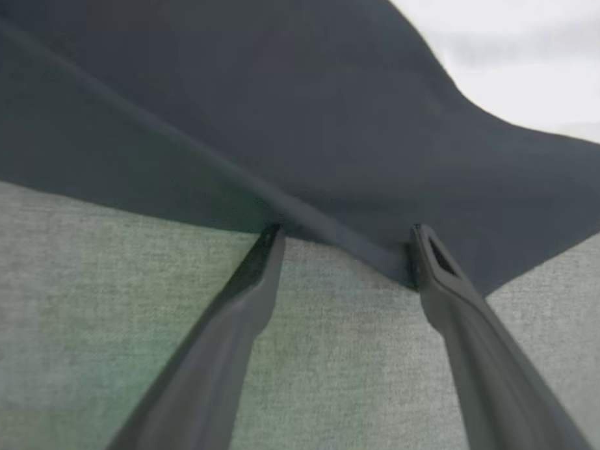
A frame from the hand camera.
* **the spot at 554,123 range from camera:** 12 cm
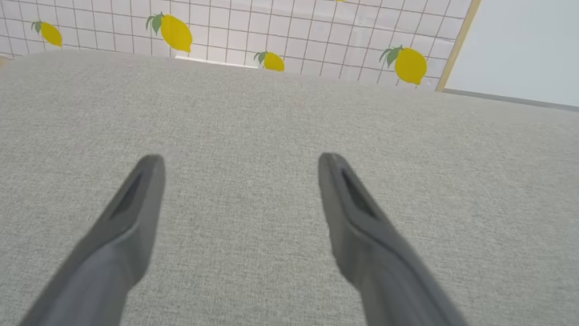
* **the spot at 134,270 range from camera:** 8 cm
